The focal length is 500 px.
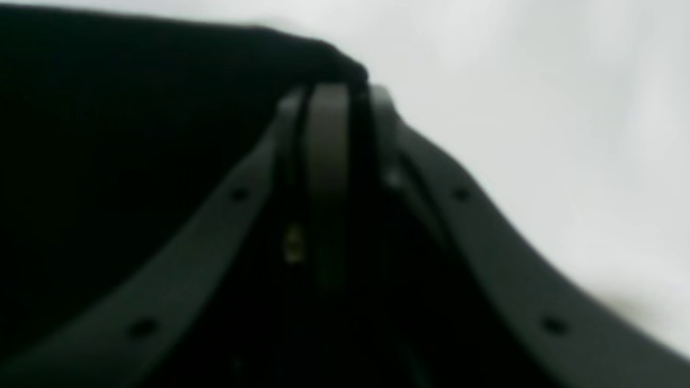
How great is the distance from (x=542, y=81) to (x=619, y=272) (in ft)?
0.18

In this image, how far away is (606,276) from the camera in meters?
0.13

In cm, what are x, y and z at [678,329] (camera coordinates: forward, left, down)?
(13.2, -8.8, 3.5)

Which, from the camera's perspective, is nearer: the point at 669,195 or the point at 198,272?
the point at 198,272

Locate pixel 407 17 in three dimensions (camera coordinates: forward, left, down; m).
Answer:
(0.133, -0.017, -0.049)

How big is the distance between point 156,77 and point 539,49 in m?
0.10

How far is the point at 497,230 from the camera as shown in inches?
2.95

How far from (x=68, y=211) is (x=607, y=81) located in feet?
0.50

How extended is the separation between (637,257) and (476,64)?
6.6 cm

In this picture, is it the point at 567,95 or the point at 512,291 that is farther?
the point at 567,95

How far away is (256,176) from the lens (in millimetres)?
90

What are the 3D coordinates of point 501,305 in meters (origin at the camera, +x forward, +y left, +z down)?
(0.062, -0.019, 0.013)

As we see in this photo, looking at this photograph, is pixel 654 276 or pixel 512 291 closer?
pixel 512 291

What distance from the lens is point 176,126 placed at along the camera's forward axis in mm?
137

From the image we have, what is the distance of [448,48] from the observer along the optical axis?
13.2 cm

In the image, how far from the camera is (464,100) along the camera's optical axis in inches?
5.23

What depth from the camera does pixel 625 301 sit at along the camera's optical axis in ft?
0.44

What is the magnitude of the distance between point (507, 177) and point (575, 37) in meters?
0.04

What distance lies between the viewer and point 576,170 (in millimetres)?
131

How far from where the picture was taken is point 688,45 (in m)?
0.12

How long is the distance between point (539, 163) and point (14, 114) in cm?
14.5
